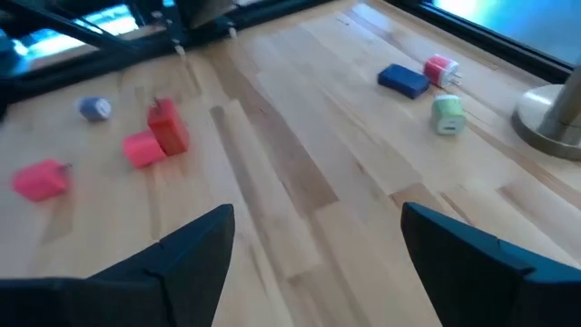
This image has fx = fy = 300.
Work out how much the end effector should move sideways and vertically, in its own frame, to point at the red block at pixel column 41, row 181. left: 30.4 cm; down: 8.2 cm
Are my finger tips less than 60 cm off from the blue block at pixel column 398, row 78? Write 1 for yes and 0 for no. 1
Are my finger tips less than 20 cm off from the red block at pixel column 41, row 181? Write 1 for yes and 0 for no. 0
